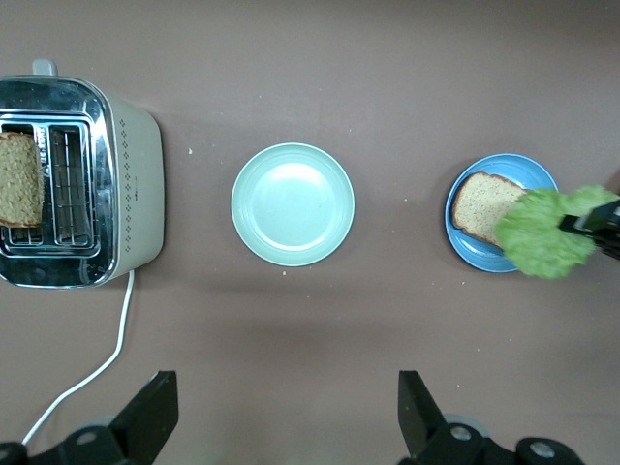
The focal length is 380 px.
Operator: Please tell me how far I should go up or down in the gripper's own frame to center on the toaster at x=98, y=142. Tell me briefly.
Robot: Moving 0.147 m up aligns it.
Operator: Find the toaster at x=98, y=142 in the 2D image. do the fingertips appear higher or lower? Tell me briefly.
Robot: In the 2D image, the fingertips appear lower than the toaster at x=98, y=142.
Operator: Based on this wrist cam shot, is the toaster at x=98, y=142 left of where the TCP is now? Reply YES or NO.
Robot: YES.
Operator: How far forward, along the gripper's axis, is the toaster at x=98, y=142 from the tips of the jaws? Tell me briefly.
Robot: The toaster at x=98, y=142: 0.281 m.
